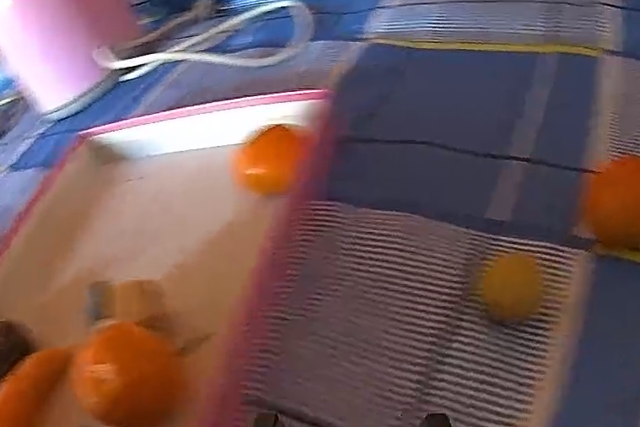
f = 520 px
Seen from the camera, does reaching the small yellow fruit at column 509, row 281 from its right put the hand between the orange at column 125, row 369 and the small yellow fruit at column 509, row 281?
no
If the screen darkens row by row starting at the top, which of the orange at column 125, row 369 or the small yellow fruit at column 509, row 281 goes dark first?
the small yellow fruit
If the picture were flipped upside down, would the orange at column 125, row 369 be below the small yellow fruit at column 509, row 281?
no
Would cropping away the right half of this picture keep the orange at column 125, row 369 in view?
yes
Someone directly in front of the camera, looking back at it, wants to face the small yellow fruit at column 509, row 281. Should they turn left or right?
left
